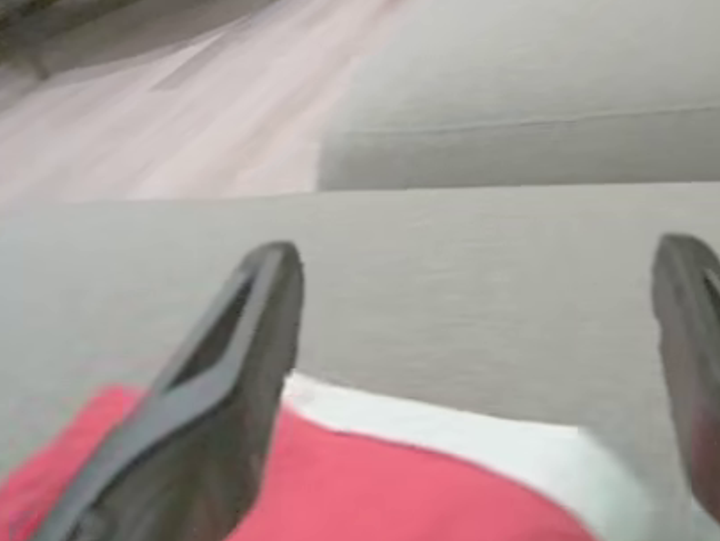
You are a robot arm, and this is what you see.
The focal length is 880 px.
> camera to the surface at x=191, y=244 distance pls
48.2 cm
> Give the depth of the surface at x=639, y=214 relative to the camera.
37.4 cm
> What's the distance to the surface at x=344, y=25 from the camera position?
201.1 cm
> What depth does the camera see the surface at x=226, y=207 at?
51.9 cm
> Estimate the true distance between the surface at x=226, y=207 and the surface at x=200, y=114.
131.0 cm
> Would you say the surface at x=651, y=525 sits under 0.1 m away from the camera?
no
